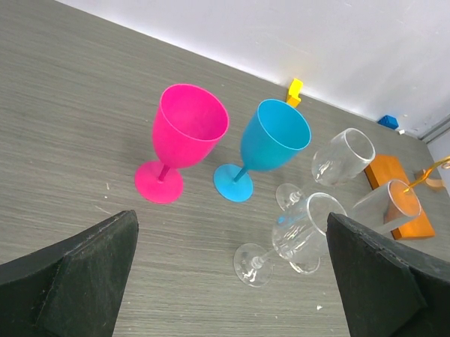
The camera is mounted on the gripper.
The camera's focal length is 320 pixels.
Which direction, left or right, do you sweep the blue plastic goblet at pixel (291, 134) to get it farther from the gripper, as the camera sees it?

right

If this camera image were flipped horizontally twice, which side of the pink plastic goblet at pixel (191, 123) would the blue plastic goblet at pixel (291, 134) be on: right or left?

right

